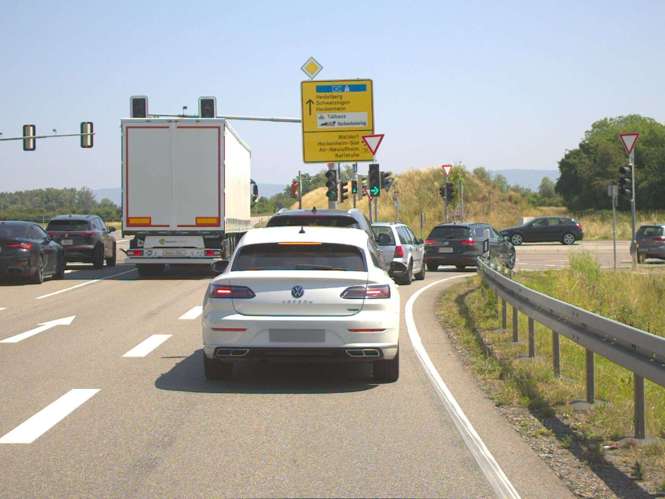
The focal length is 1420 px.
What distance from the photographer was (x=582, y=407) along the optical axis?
1173cm

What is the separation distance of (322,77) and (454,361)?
132ft

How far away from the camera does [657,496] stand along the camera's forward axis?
8101mm

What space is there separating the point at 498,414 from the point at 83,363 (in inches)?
212

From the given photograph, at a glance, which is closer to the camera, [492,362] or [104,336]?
[492,362]

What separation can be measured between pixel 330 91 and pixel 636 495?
4455 cm

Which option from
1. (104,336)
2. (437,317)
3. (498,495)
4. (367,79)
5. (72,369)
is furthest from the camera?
(367,79)

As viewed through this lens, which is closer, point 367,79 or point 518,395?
point 518,395

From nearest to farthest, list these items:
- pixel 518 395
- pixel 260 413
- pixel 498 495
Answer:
1. pixel 498 495
2. pixel 260 413
3. pixel 518 395

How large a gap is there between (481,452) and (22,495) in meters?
3.06

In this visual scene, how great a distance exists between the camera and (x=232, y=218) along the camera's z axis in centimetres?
3517

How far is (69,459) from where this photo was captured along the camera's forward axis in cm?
901

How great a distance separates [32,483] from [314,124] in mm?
43946

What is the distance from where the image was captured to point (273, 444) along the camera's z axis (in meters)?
9.77

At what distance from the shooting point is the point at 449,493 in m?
8.01

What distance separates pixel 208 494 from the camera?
26.0 ft

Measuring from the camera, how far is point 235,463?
29.2ft

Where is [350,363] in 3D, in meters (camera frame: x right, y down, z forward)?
(0.16, 1.00, 12.52)

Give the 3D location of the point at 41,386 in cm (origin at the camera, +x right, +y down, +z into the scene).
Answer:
(-262, 123, 1284)

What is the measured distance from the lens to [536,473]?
863cm

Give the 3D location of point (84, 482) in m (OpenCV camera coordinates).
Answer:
(-1.44, 1.34, 8.26)

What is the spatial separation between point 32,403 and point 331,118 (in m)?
41.0

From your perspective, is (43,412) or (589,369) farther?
(589,369)
